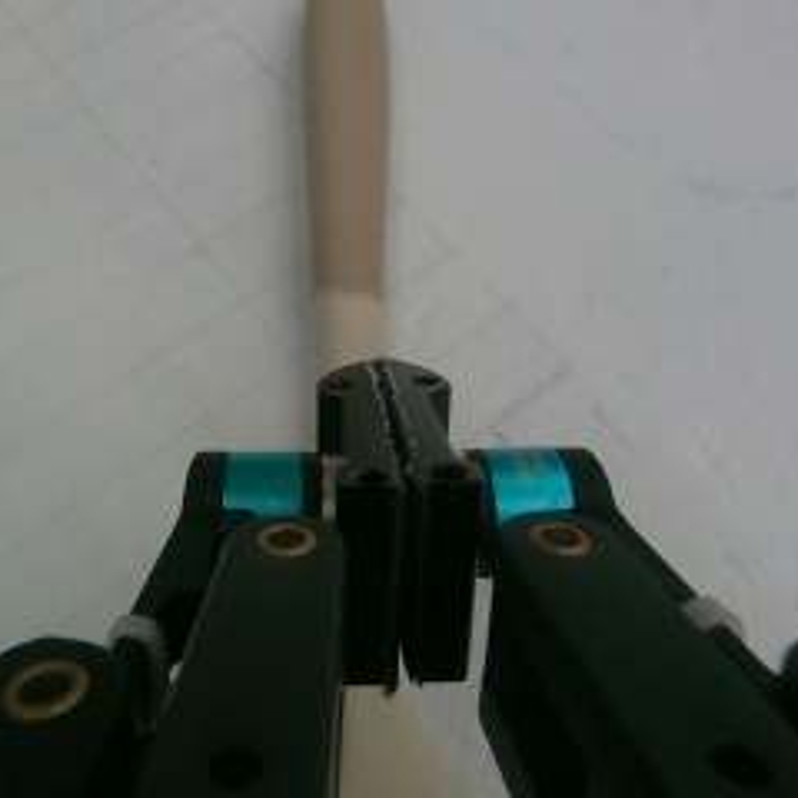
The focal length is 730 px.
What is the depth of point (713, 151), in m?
0.183
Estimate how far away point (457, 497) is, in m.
0.075
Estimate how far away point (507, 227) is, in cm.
17.5
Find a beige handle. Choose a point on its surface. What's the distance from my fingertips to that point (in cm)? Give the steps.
Where the fingertips would meet: at (359, 440), depth ≈ 11.2 cm
Beige handle: at (344, 41), depth ≈ 20.1 cm
Ahead = object depth - fingertip depth = 20.1 - 11.2 = 8.9 cm
Right of the fingertips ≈ 0.3 cm
Down from the fingertips ≈ -10.6 cm
Straight-line distance = √(ahead² + right² + down²) = √(8.9² + 0.3² + (-10.6)²) = 13.8 cm
